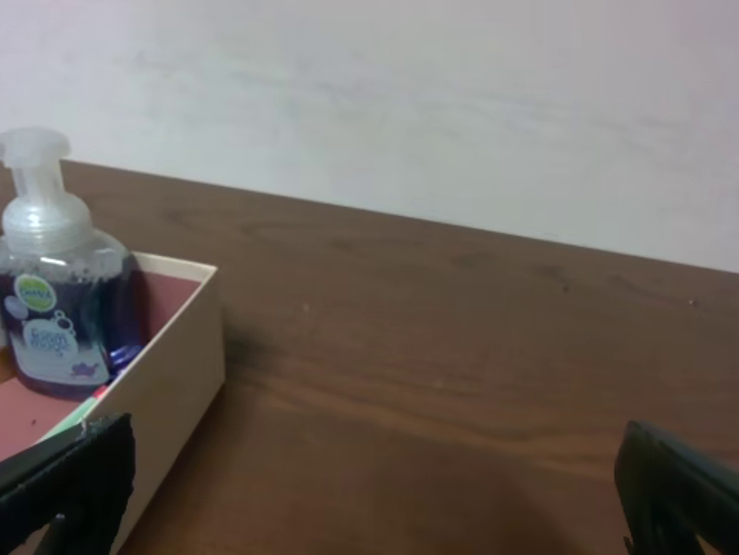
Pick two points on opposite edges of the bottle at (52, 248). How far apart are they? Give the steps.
Real size ~ 15.1 cm
Edge pixels: (12, 130), (98, 384)
Size in pixels = sqrt((98 - 12)**2 + (384 - 130)**2) = 268 px
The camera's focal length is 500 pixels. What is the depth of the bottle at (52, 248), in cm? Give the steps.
Depth = focal length * real size / size in pixels = 500 * 15.1 / 268 = 28.2 cm
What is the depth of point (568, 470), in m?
0.310
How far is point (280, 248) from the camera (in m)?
0.525
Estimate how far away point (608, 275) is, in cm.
54.1
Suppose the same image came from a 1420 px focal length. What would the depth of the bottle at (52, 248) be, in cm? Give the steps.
Depth = focal length * real size / size in pixels = 1420 * 15.1 / 268 = 80.0 cm
